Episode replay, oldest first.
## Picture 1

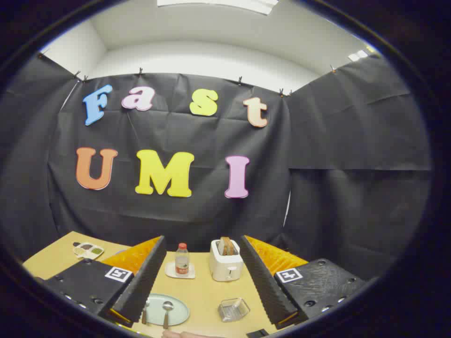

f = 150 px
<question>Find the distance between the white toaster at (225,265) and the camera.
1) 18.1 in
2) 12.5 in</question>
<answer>1</answer>
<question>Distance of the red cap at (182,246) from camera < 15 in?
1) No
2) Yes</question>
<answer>1</answer>
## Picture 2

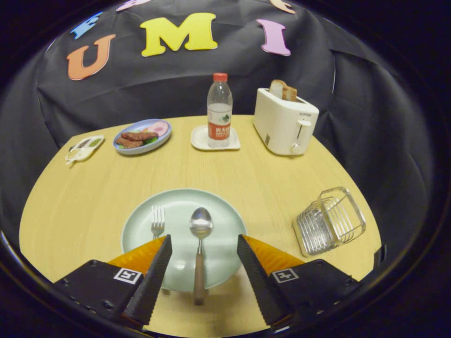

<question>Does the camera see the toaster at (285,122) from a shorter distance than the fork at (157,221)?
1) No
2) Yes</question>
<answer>1</answer>
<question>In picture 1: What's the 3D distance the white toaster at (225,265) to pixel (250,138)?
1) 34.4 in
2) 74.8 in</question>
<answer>1</answer>
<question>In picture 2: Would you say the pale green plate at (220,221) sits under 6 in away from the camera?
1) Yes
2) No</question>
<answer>2</answer>
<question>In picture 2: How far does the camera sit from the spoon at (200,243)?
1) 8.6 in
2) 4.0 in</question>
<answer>1</answer>
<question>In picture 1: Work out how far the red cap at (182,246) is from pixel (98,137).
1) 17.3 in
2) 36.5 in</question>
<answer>2</answer>
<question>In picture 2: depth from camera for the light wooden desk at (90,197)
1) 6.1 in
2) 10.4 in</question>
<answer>2</answer>
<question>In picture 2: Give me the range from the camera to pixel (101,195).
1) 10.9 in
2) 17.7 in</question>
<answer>1</answer>
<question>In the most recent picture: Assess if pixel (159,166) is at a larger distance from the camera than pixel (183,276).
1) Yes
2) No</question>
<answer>1</answer>
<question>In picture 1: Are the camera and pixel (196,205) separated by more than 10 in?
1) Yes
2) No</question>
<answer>1</answer>
